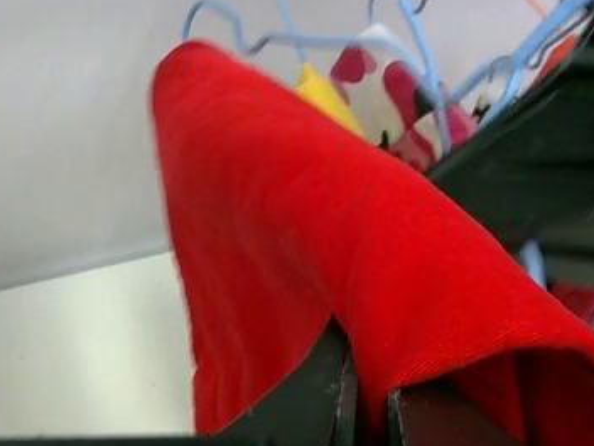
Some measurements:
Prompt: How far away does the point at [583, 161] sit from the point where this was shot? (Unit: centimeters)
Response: Its depth is about 19.0 centimeters.

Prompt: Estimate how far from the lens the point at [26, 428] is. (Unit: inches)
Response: Maybe 23.0 inches.

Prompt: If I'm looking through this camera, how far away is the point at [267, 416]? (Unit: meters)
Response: I'd say 0.087 meters.

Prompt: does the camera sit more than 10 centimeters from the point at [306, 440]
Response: no

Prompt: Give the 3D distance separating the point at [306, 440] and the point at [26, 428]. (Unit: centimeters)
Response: Close to 57.8 centimeters.

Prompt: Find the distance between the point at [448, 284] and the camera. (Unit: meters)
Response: The camera is 0.112 meters from the point at [448, 284].

